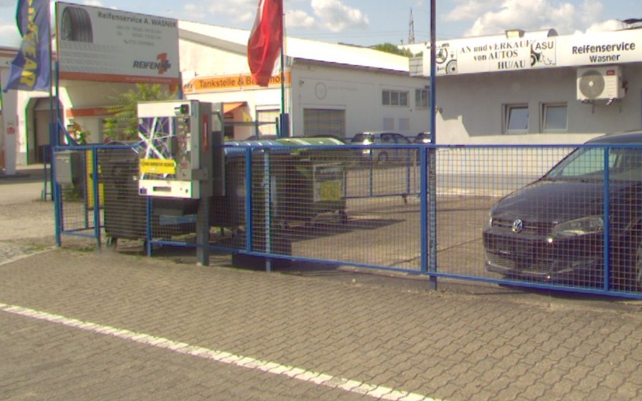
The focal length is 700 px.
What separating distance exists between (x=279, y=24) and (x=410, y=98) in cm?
2440

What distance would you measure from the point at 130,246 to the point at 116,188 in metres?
1.53

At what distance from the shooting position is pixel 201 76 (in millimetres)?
34413

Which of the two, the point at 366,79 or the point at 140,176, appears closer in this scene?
the point at 140,176

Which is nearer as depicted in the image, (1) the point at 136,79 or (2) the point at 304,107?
(1) the point at 136,79

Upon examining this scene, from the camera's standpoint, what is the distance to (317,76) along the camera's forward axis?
31.6 meters

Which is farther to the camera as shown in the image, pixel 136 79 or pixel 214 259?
pixel 136 79

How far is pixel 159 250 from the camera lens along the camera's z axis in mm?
10254

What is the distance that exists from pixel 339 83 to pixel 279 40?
1962 cm

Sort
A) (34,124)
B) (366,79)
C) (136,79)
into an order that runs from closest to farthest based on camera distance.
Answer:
(136,79)
(366,79)
(34,124)

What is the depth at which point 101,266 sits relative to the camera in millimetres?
8466

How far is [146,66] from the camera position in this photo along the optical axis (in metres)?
11.2

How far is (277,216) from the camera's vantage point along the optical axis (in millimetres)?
7507

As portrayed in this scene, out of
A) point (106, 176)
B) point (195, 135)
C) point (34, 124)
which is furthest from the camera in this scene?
point (34, 124)

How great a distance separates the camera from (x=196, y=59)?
34.5m

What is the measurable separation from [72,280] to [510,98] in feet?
35.7

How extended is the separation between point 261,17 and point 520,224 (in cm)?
870

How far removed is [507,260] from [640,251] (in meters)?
1.49

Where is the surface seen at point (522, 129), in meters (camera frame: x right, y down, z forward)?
(4.64, -1.55, 15.62)

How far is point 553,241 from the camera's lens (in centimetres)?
573

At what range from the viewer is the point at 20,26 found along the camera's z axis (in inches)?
743

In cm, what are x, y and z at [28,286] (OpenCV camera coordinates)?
(-281, 80, 771)

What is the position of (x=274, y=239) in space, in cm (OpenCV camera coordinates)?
(-47, 40, 785)
